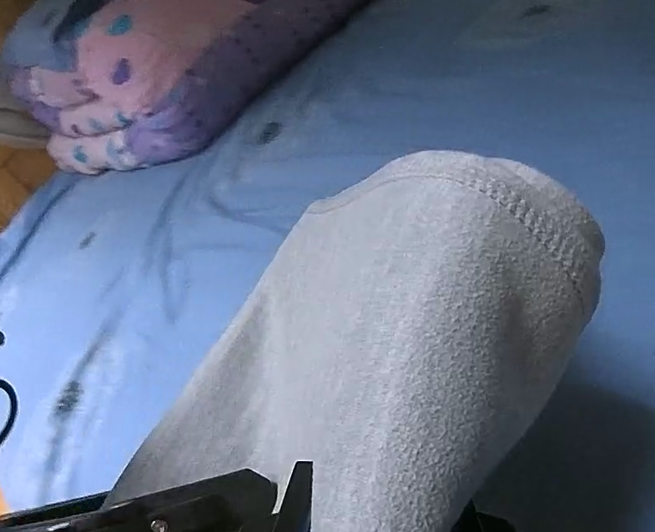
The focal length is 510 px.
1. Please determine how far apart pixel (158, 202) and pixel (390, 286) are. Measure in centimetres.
60.4
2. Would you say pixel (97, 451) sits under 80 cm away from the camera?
Yes
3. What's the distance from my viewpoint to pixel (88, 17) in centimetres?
70.6
